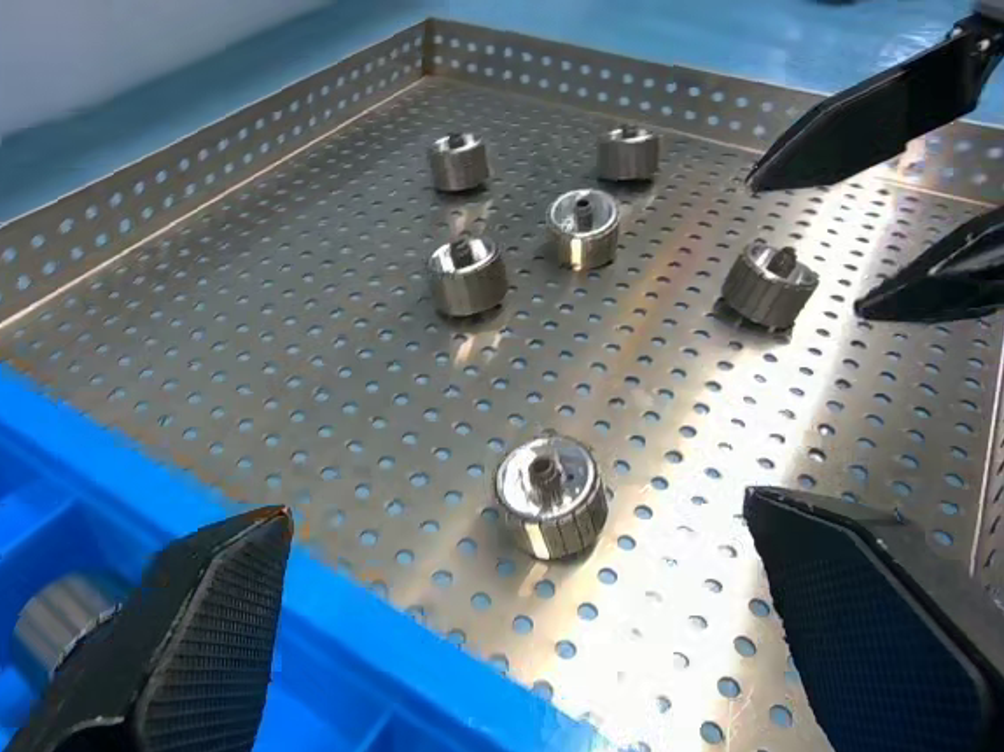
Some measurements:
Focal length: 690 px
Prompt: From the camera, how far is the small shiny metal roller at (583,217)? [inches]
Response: About 13.8 inches

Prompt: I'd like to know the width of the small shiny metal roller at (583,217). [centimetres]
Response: About 3.5 centimetres

